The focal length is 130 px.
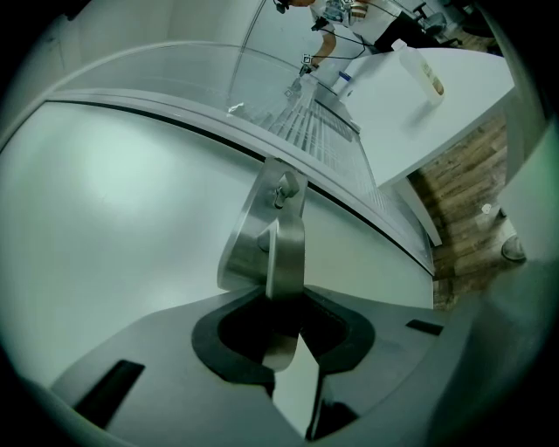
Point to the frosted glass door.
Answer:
(113, 201)

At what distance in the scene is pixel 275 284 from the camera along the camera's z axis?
3.34 inches

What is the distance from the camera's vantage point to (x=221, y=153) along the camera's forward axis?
17.1cm

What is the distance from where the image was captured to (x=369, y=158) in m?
0.363

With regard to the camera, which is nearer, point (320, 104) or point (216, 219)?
point (216, 219)

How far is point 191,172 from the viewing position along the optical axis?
14.1 centimetres

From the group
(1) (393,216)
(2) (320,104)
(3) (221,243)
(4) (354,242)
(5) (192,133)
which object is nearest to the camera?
(3) (221,243)

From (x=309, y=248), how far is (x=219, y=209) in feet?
0.409

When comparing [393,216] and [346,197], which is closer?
[346,197]

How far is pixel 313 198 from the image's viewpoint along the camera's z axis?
0.708 feet

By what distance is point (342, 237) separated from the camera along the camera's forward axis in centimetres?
21.4

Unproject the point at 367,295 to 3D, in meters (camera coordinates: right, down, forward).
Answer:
(0.158, 0.134, 0.197)

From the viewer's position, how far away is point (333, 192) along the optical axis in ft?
0.705

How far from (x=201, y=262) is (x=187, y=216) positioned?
5.1 cm

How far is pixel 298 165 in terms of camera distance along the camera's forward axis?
193mm

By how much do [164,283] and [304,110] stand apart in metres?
0.512

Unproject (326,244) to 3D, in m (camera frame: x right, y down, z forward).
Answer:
(0.069, 0.033, 0.192)

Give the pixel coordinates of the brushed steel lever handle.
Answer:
(284, 249)

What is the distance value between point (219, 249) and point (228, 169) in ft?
0.351
